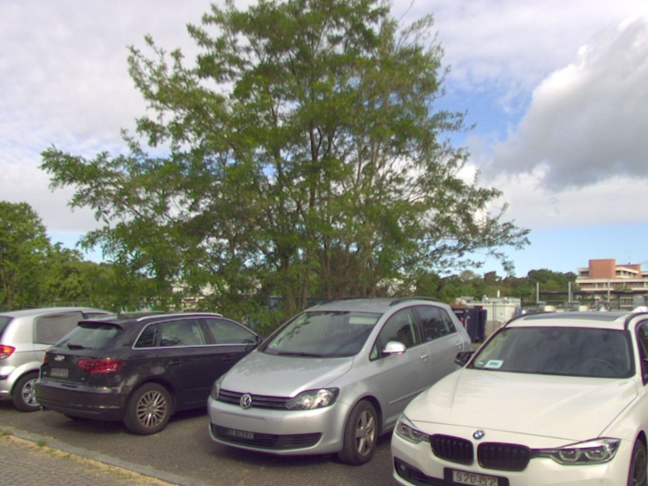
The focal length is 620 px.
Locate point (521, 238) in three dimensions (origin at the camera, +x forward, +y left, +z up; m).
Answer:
(17.09, -5.42, 0.10)

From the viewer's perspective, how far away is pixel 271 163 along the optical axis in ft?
43.7

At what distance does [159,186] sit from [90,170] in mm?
1567

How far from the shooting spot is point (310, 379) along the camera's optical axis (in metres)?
5.79

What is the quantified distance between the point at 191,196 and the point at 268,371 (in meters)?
8.01

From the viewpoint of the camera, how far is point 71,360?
7093mm

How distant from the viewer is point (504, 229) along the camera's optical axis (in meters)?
17.4

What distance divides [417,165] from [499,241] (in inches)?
205

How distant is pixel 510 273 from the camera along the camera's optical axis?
17558 millimetres

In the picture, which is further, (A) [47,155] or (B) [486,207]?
(B) [486,207]

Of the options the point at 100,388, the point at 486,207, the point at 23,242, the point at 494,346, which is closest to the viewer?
the point at 494,346

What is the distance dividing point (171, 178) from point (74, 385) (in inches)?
272

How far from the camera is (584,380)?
15.9 ft

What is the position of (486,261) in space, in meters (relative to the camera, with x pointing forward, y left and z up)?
(16.39, -4.28, -0.48)

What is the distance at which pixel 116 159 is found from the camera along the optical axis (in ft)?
43.7

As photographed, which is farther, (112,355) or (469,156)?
(469,156)

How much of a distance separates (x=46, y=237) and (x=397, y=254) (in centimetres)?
5639

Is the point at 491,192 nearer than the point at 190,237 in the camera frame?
No

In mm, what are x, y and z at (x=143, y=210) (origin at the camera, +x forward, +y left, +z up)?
(14207, 4126, 697)

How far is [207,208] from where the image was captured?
47.8 feet

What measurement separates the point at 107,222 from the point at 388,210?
253 inches

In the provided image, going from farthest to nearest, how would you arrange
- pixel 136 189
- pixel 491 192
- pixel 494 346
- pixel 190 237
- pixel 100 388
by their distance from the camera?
1. pixel 491 192
2. pixel 190 237
3. pixel 136 189
4. pixel 100 388
5. pixel 494 346

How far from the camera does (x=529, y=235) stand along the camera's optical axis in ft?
63.4
